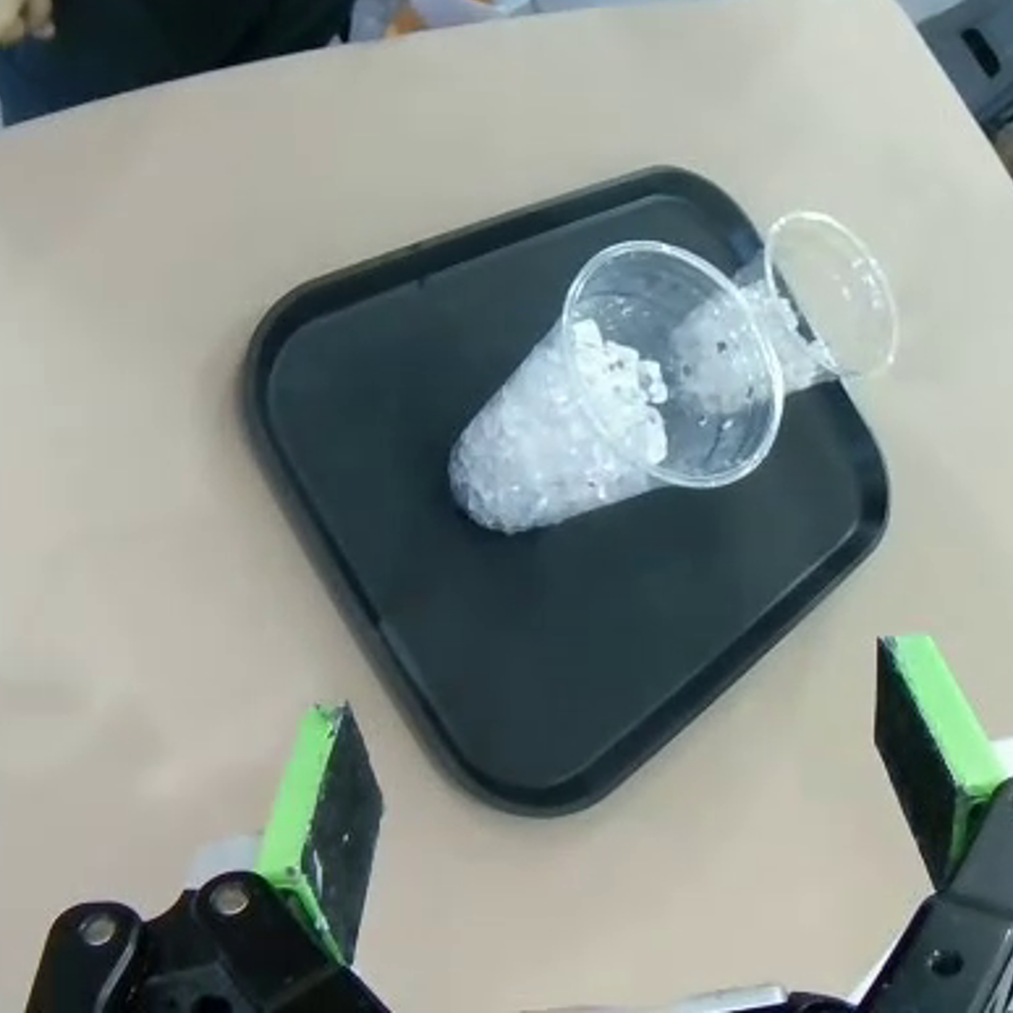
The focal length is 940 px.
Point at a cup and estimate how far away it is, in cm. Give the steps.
Position in the image: (655, 383)
Edge pixels: (484, 407), (768, 343)
Apparent size = sqrt((768 - 484)^2 + (407 - 343)^2) = 291 px
True size: about 11.9 cm
Depth = focal length * true size / apparent size = 940 * 11.9 / 291 = 38.4 cm
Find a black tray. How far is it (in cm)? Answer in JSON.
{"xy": [545, 658], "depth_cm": 43.3}
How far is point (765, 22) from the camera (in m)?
0.71
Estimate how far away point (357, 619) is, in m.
0.38
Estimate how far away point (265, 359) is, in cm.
39.5
